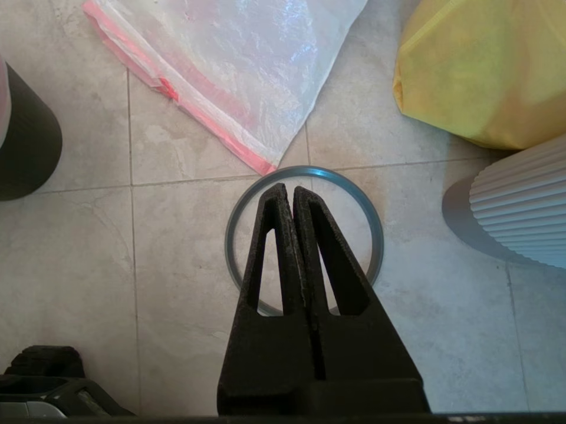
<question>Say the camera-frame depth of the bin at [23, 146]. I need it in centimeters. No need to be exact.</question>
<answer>Roughly 51 centimeters from the viewpoint.</answer>
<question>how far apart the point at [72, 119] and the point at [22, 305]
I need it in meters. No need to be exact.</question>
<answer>Somewhere around 0.33 meters.</answer>
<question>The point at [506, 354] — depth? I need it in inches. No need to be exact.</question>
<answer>Depth: 24 inches.</answer>
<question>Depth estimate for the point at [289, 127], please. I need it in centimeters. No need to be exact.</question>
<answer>Approximately 63 centimeters.</answer>
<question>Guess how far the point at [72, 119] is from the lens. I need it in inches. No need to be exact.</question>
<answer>Depth: 25 inches.</answer>
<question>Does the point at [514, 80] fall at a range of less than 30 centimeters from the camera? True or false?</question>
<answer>False.</answer>
